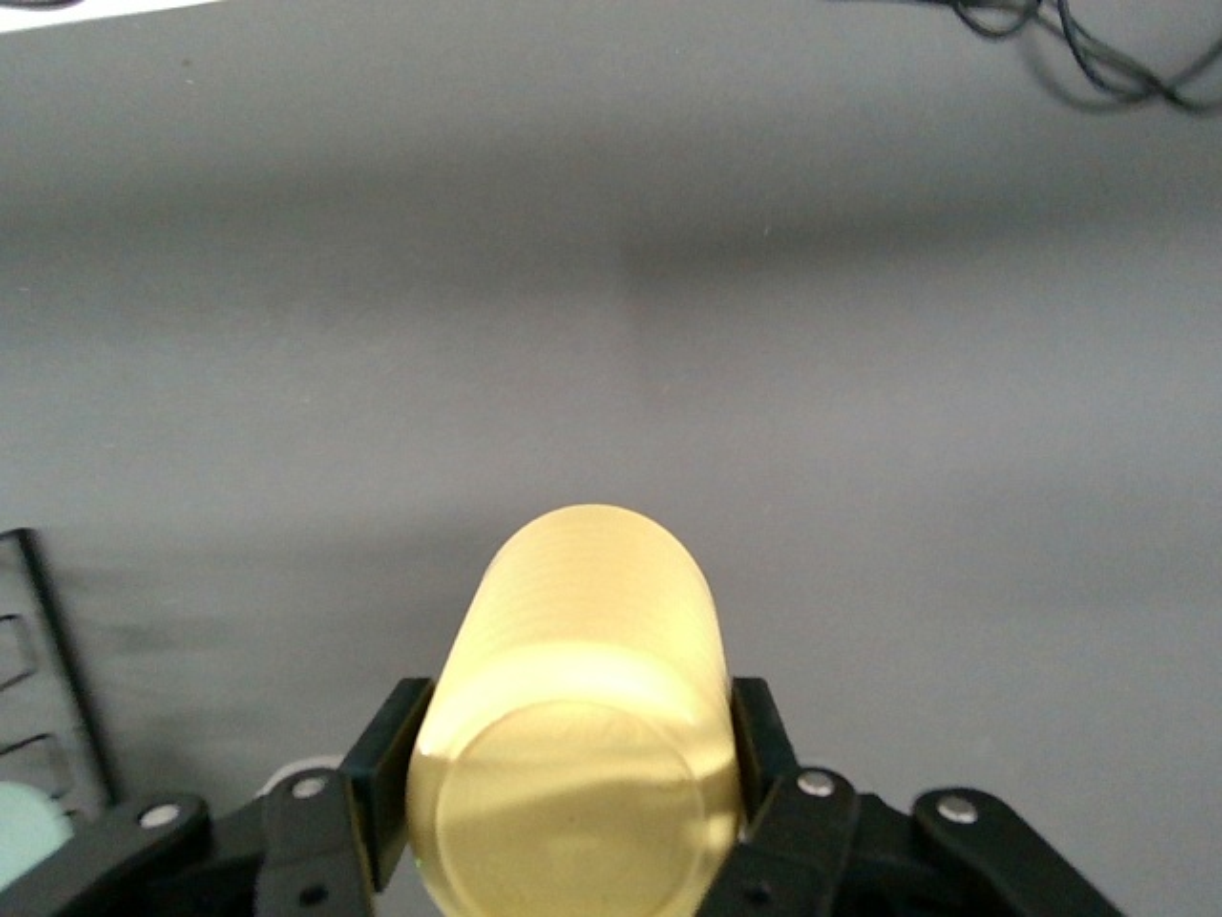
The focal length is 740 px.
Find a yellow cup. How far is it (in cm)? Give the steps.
Pixel: (575, 772)
Edge pixels: (428, 711), (728, 711)
Apparent size = 728 − 428 = 300 px
True size ≈ 5.5 cm
Distance from the camera = focal length × true size ÷ apparent size = 740 × 5.5 ÷ 300 = 13.6 cm
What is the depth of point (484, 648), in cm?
14.1
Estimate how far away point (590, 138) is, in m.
0.43
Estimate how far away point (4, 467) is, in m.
0.48
